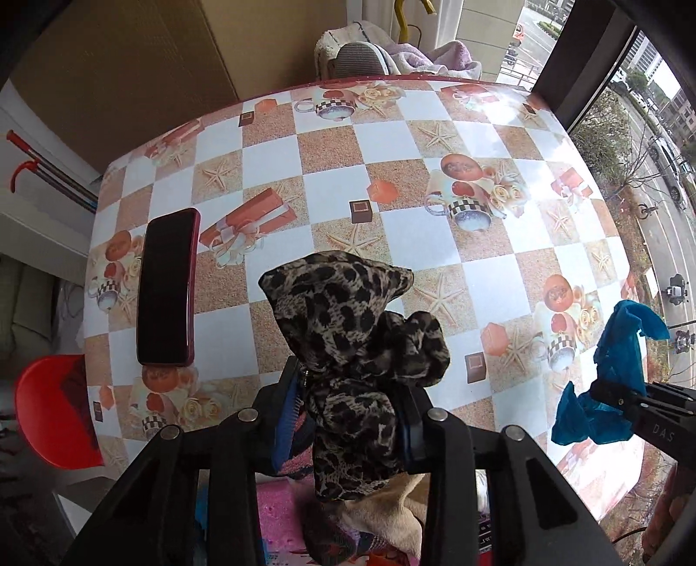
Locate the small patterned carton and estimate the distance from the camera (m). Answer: No small patterned carton in view, so I can't say.
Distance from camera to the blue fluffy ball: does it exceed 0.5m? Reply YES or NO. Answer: I don't see any blue fluffy ball in this image.
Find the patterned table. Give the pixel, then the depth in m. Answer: (392, 165), 0.258m
